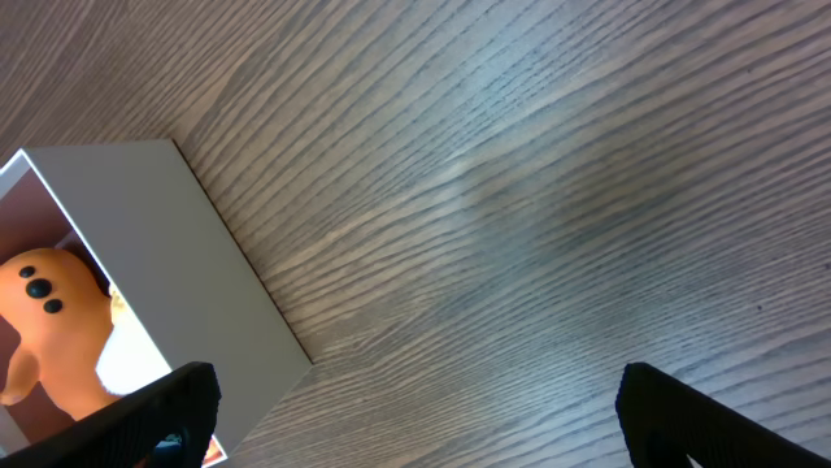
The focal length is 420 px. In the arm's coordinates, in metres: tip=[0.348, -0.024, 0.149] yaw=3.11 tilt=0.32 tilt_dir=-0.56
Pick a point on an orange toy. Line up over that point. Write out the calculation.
Orange toy: at (53, 299)
Where the gripper would land: (488, 223)
Offset right in the picture ≈ -0.296 m
Offset up in the picture ≈ -0.067 m
Picture right, in the arm's axes = (cos(yaw), sin(yaw)) = (cos(3.11), sin(3.11)) = (-1.000, 0.032)
Picture up, in the arm's axes = (-sin(yaw), cos(yaw)) = (-0.032, -1.000)
Move = offset right × picture right + offset up × picture up = -0.296 × (-1.000, 0.032) + (-0.067) × (-0.032, -1.000) = (0.298, 0.058) m
Target = tip + move = (0.348, -0.024) + (0.298, 0.058) = (0.646, 0.034) m
Distance to move = √(0.298² + 0.058²) = 0.304 m
Lined up already (within 0.02 m)? 0.304 ≥ 0.02, so no
